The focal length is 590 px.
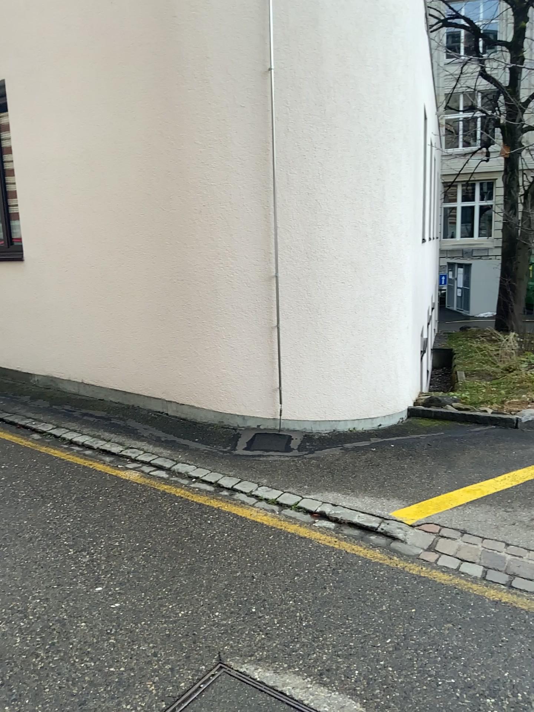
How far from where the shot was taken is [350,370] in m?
4.97

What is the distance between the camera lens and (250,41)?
14.3ft

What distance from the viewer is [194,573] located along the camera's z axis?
9.36 ft

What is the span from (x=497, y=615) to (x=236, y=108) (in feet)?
12.2

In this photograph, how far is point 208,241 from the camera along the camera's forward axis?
15.5 feet

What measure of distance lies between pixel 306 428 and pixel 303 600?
93.4 inches

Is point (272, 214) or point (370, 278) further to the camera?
point (370, 278)

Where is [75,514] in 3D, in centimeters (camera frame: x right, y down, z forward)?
(-111, 97, 345)

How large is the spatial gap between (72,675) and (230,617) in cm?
66

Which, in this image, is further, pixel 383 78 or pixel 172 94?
pixel 383 78

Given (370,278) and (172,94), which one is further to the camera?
(370,278)

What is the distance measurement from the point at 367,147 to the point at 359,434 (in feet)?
7.70

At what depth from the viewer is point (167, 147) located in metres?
4.72

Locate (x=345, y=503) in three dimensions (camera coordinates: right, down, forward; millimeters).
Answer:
(484, 951, 3621)

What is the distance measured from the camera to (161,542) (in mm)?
3146

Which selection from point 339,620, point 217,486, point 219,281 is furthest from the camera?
point 219,281

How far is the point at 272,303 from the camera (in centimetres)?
471

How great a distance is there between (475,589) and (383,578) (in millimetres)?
412

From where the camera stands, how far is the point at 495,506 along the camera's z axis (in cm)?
353

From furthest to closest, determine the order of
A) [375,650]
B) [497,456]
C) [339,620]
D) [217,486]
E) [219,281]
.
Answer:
[219,281]
[497,456]
[217,486]
[339,620]
[375,650]

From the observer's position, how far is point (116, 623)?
247cm

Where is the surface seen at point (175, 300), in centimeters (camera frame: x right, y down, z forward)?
(-76, -40, 493)

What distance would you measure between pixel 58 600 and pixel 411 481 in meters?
2.32
